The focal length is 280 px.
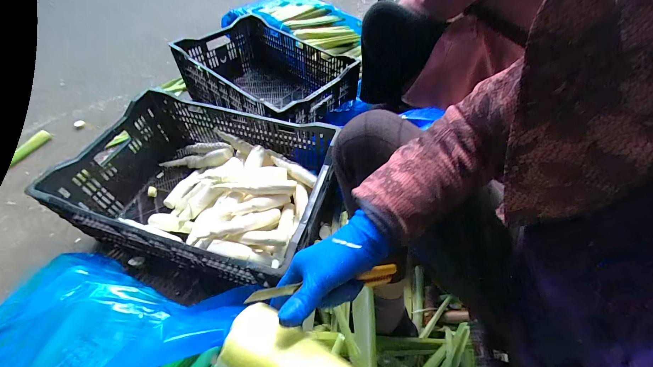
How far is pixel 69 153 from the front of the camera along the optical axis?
37.97 inches

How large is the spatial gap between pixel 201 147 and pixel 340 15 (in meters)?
0.746

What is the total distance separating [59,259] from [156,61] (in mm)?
1078

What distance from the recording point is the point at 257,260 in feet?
2.121

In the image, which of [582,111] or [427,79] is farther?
[427,79]

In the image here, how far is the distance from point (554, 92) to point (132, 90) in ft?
4.585

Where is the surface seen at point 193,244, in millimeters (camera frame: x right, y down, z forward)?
(-297, 136, 619)

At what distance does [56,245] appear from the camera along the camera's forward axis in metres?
0.737

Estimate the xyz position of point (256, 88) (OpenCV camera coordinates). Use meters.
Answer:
(-0.289, -0.395, 1.152)

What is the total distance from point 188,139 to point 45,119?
608mm

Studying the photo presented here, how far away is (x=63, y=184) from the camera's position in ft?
2.066

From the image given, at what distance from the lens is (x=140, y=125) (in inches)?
31.07

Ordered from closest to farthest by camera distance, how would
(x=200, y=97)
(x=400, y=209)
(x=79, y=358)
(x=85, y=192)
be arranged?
(x=400, y=209)
(x=79, y=358)
(x=85, y=192)
(x=200, y=97)

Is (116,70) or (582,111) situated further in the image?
(116,70)

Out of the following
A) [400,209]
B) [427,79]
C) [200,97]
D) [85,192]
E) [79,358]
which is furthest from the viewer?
[200,97]

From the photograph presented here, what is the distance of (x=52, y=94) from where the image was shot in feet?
3.682

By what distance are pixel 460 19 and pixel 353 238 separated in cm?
72.5

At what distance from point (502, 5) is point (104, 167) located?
114.1 centimetres

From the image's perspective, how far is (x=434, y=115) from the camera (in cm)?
67.2

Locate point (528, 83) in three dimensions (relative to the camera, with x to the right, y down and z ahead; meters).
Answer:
(0.126, -0.063, 0.174)

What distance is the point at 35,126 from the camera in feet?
3.317

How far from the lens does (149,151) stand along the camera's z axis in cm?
82.4

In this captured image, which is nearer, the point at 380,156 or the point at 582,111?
the point at 582,111
